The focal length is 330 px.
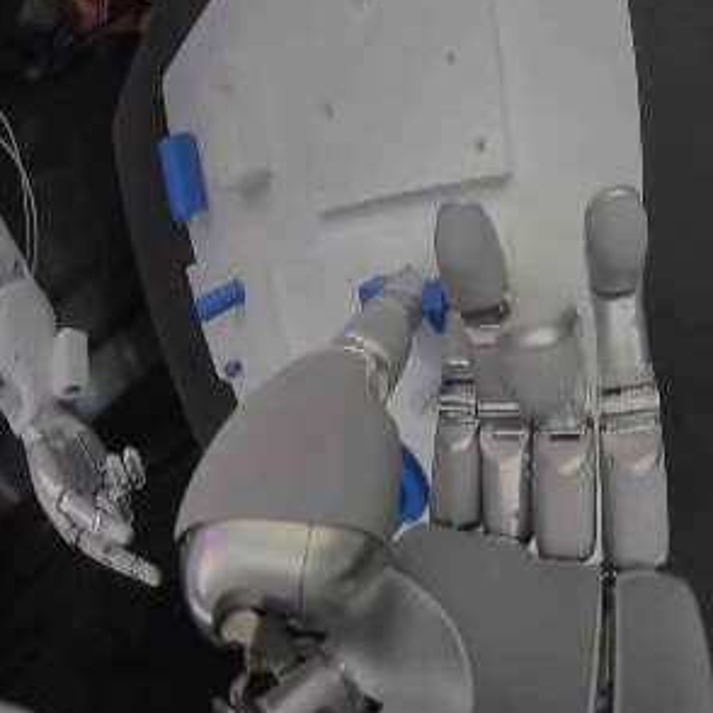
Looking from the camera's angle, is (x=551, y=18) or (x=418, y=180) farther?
(x=418, y=180)

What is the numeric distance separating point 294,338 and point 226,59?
0.159 meters

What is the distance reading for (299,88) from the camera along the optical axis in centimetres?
15.6

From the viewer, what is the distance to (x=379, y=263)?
0.526ft

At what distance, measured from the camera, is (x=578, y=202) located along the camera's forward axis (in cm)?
9.6

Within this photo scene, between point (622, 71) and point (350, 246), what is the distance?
14.1 centimetres

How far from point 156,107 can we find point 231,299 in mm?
258

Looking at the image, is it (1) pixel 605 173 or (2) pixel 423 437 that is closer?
(1) pixel 605 173

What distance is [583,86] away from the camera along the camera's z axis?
3.14 inches

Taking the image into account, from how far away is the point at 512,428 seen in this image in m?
0.087

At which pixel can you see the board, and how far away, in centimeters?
(498, 25), 9.0 centimeters

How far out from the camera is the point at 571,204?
98 millimetres

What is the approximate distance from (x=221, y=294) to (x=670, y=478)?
29.1cm

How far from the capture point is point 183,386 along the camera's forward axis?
57.3 centimetres

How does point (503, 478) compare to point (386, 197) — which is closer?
point (503, 478)

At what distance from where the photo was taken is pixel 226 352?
0.312 m

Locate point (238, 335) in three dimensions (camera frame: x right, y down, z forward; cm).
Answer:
(-10.3, -1.4, 28.1)

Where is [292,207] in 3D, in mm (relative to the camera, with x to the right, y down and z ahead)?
(-42, -73, 196)
